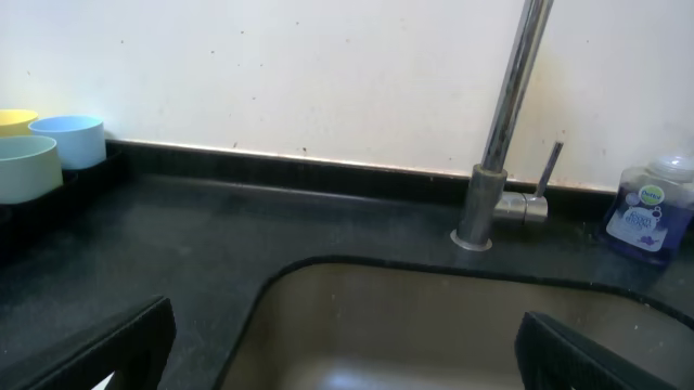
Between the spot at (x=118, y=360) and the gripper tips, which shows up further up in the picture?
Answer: the gripper tips
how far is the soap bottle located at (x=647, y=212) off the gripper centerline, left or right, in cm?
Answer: right by 32.3 cm
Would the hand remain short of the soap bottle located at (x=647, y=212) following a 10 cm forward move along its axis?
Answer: yep
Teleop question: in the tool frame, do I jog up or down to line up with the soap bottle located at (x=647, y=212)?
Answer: down
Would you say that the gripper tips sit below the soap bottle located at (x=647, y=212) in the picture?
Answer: yep
